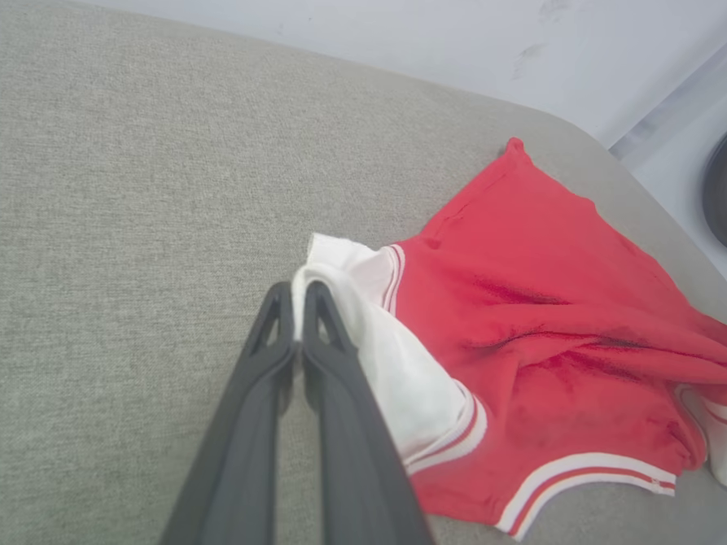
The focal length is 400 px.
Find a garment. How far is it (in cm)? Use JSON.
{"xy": [609, 378], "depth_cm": 25.0}
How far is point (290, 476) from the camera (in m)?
0.162
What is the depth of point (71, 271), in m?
0.172
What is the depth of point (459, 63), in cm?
69.7
